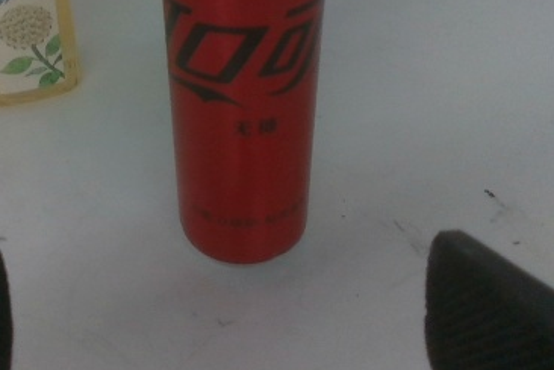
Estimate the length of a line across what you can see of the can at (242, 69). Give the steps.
Real size ≈ 5.3 cm
Opposite edges: (168, 69), (317, 69)
Apparent size = 317 - 168 = 149 px
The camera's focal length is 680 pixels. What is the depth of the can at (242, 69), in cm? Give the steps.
Depth = focal length · real size / apparent size = 680 · 5.3 / 149 = 24.2 cm
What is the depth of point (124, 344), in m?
0.256
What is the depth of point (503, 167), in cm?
33.3
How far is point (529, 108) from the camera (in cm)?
37.2
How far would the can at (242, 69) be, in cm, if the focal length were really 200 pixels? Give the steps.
Depth = focal length · real size / apparent size = 200 · 5.3 / 149 = 7.1 cm
